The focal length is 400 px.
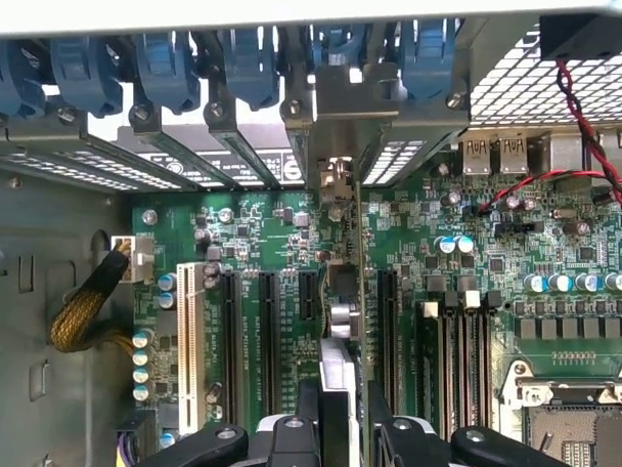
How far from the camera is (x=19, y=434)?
0.14 meters

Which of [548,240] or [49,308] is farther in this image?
[548,240]

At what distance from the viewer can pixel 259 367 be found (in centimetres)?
21.2

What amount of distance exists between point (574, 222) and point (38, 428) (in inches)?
10.18

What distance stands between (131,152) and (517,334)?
19.8cm

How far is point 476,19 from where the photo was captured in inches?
3.60

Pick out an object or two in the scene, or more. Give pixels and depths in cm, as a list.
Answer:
- gpu [340,306]: 14.8 cm
- slot brackets [236,142]: 12.0 cm

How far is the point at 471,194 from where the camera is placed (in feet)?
0.69

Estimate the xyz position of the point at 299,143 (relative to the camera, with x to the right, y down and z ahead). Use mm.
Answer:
(-4, -27, 121)

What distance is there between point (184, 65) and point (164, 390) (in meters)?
0.18

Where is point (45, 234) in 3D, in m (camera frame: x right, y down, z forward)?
(-0.108, 0.000, 0.162)

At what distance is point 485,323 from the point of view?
0.20 m

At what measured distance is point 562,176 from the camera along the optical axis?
192mm

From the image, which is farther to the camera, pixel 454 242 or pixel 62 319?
pixel 454 242

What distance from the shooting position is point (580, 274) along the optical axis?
20.7 cm

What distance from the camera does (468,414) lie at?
20.4cm

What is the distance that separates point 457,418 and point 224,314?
0.13 metres
